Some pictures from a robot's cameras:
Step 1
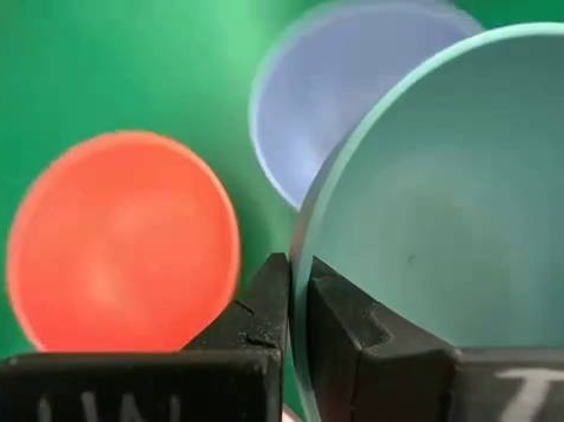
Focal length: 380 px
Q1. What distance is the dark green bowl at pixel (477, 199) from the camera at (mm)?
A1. 141 millimeters

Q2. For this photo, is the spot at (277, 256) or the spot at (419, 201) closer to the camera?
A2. the spot at (277, 256)

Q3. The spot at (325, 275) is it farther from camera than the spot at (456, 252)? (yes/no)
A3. no

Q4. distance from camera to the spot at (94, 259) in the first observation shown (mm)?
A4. 283 millimeters

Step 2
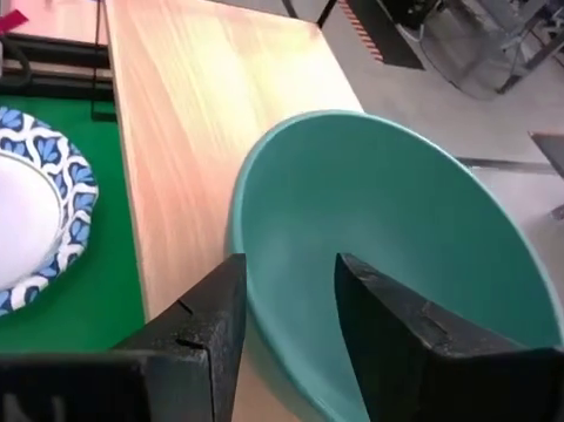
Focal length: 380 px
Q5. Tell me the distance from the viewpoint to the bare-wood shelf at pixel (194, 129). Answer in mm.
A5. 220 millimeters

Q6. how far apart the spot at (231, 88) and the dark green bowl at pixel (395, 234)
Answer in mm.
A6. 141 millimeters

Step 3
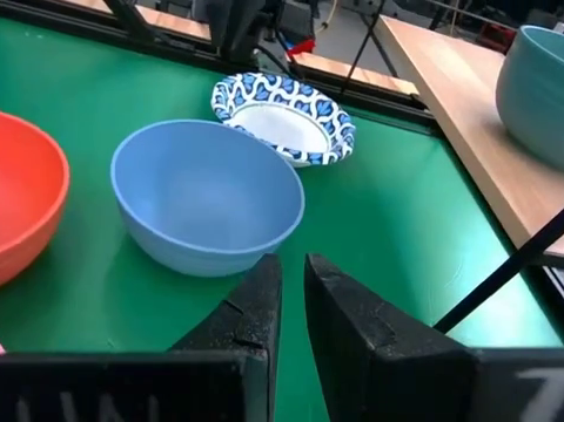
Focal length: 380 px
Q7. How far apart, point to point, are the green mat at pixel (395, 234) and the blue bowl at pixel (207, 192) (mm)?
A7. 214 millimeters

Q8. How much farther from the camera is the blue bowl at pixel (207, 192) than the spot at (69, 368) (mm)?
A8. 327 millimeters

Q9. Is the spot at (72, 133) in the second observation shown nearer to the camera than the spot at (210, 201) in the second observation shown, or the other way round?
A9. the spot at (210, 201) in the second observation shown

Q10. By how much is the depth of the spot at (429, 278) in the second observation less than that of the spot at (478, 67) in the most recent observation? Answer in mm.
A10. 266 millimeters

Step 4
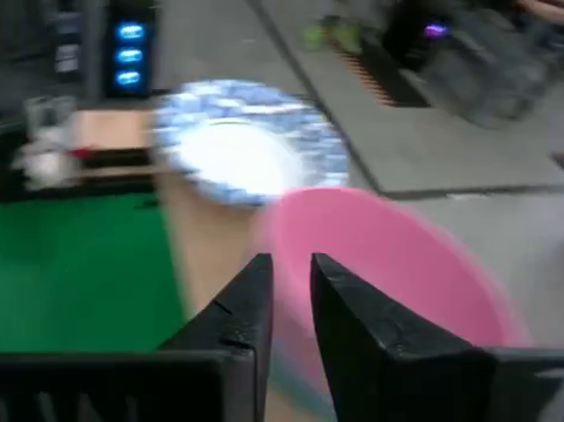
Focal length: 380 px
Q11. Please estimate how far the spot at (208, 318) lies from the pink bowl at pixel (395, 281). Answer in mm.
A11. 209 millimeters

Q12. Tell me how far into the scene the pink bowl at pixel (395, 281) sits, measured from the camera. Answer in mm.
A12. 255 millimeters

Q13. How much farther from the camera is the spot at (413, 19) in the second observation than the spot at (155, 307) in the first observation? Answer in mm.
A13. 2728 millimeters

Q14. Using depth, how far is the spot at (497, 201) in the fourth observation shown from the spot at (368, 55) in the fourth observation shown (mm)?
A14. 1607 millimeters

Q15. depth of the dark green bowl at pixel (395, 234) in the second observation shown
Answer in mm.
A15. 202 millimeters

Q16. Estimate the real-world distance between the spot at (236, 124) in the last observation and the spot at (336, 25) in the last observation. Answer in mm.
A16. 3393 millimeters

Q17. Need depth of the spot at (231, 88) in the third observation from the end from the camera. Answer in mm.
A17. 252 millimeters

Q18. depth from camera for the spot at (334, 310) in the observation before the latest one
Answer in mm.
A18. 78 millimeters

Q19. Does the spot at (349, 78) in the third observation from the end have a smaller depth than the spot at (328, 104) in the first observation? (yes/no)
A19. no

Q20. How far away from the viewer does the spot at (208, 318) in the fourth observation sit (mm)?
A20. 67 millimeters

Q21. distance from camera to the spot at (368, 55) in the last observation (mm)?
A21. 3179 millimeters

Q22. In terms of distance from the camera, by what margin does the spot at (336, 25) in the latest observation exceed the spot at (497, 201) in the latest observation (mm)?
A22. 1054 millimeters

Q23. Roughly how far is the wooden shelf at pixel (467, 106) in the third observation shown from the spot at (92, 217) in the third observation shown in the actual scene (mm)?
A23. 350 millimeters

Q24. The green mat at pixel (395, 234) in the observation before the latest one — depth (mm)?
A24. 432 millimeters

